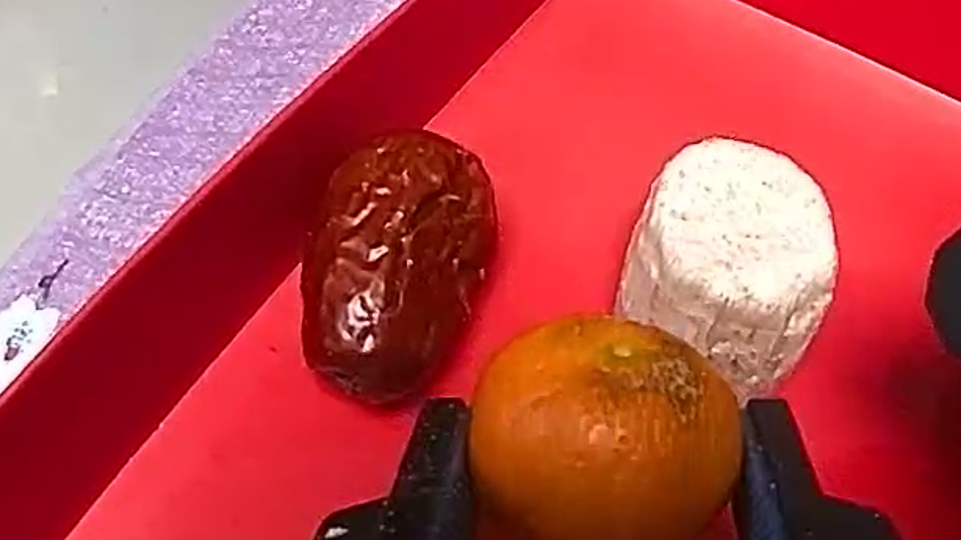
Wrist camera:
[request] Would a small pan to the right move the white chunk at [730, 268] closer to the edge of the picture?
[reply] No
[request] If a scanner bar swept this photo starting at its right side, which would it pass over later, the wrinkled date at [407, 226] or the white chunk at [730, 268]?
[reply] The wrinkled date
[request] To bring the red tray at [163, 465] to the middle of the view, should the viewport pan right or left?
[reply] Left
